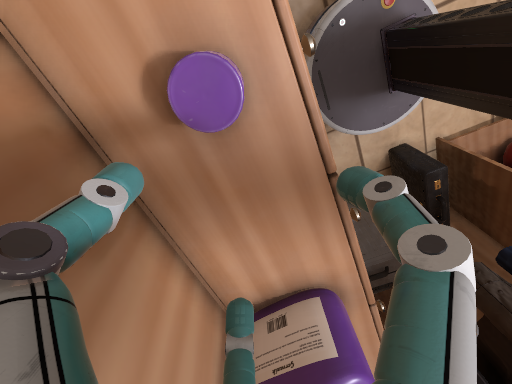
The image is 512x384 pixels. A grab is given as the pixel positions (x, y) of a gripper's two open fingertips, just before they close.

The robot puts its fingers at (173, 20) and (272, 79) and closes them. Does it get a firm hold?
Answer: No

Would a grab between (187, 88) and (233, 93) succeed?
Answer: No

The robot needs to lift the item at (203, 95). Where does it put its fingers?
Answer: [[171, 52], [245, 122]]

